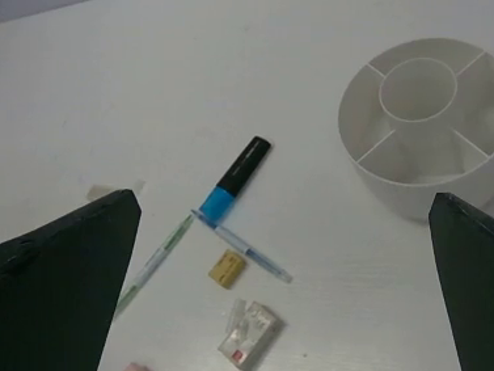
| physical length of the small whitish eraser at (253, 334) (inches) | 2 |
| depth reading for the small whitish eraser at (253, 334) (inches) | 18 |
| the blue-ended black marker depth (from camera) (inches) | 22 |
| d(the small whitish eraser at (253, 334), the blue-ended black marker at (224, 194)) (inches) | 6 |
